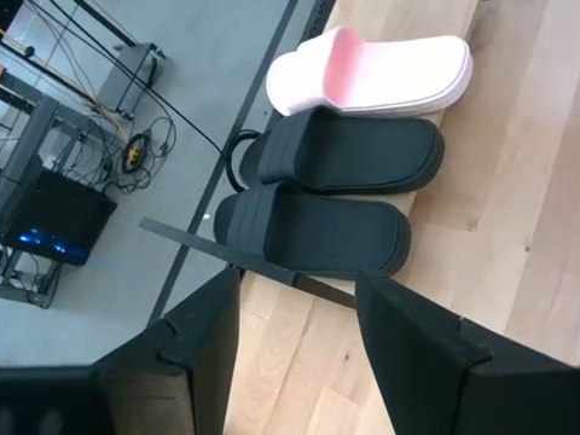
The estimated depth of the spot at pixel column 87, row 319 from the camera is 2103 millimetres.
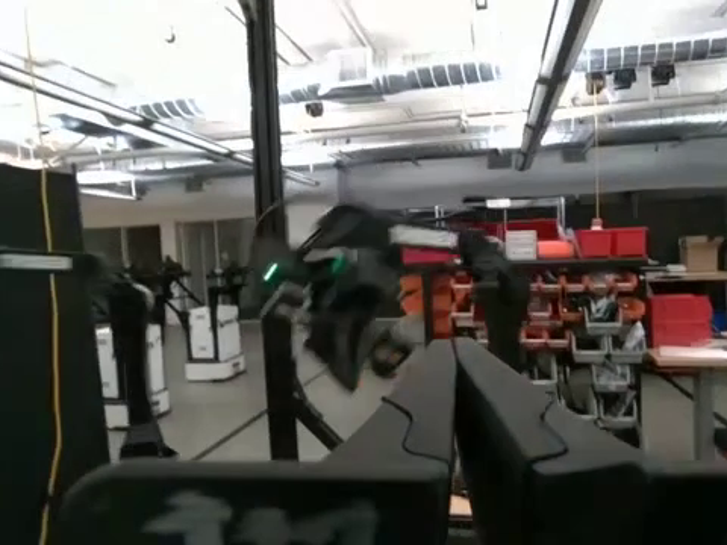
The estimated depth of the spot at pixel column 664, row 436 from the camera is 2935 millimetres.
